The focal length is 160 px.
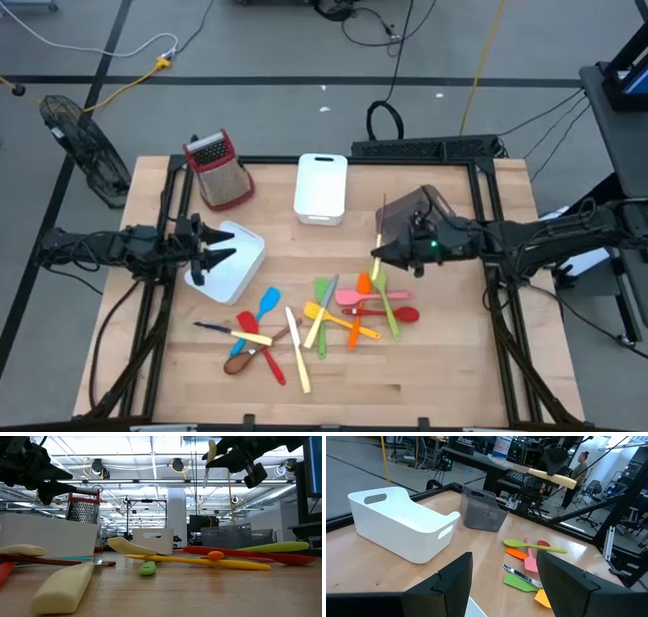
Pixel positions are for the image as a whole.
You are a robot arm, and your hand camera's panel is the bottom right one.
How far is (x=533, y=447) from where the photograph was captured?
43.4 centimetres

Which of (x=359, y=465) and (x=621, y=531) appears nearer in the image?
(x=359, y=465)

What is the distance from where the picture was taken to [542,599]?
1.028 feet

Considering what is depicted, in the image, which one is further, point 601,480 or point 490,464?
point 601,480

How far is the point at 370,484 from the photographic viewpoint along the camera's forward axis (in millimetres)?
2555

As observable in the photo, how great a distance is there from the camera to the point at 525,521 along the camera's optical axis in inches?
28.20

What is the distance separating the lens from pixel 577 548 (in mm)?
620

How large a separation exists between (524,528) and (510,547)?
0.616ft

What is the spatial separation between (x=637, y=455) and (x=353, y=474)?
19.843ft

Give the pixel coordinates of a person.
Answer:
(580, 466)

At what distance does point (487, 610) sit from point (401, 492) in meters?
0.346

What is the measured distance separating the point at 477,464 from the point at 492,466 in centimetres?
10.2

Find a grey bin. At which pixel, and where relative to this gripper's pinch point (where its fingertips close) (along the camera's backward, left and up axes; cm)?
[482,510], offset (-36.9, 2.6, 7.1)

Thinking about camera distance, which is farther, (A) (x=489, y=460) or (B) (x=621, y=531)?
(B) (x=621, y=531)

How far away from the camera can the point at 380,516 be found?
28.6 centimetres

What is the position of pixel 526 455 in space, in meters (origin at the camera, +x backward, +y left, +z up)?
(-0.440, -0.105, 0.199)

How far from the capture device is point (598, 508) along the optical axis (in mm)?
658

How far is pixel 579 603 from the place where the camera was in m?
0.063

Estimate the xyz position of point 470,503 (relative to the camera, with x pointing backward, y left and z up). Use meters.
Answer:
(-0.471, 0.049, 0.073)
